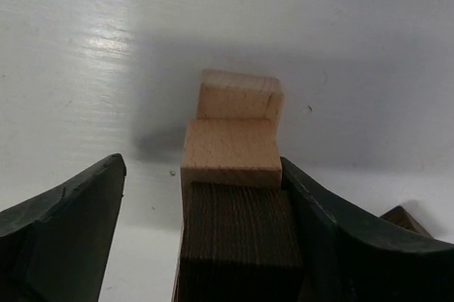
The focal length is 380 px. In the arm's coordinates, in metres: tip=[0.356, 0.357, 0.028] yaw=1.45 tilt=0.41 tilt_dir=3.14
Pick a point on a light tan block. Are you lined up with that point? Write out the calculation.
Light tan block: at (228, 95)
Spot straight below the gripper: (196, 165)
Gap right in the picture ~ 0.012 m
Gap up in the picture ~ 0.027 m
Picture right, in the arm's axes = (cos(yaw), sin(yaw)) = (cos(1.45), sin(1.45)) = (0.121, 0.993)
Picture up, in the arm's axes = (-sin(yaw), cos(yaw)) = (-0.993, 0.121)
Move = gap right * picture right + gap up * picture up = 0.012 * (0.121, 0.993) + 0.027 * (-0.993, 0.121) = (-0.025, 0.015) m
Goal = tip + move = (0.356, 0.357) + (-0.025, 0.015) = (0.331, 0.372) m
Length of the move = sqrt((-0.025)**2 + 0.015**2) = 0.029 m
Lined up (within 0.02 m)? 0.029 >= 0.02, so no
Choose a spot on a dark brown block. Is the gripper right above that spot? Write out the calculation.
Dark brown block: at (242, 266)
Spot straight below the gripper: (196, 165)
Gap right in the picture ~ 0.017 m
Gap up in the picture ~ 0.010 m, ignoring height (the point only appears below the landing spot because of the viewpoint)
Picture right, in the arm's axes = (cos(yaw), sin(yaw)) = (cos(1.45), sin(1.45)) = (0.121, 0.993)
Picture up, in the arm's axes = (-sin(yaw), cos(yaw)) = (-0.993, 0.121)
Move = gap right * picture right + gap up * picture up = 0.017 * (0.121, 0.993) + 0.010 * (-0.993, 0.121) = (-0.008, 0.018) m
Goal = tip + move = (0.356, 0.357) + (-0.008, 0.018) = (0.348, 0.375) m
Length of the move = sqrt((-0.008)**2 + 0.018**2) = 0.01970 m
Lined up (within 0.02 m)? 0.01970 < 0.02, so yes
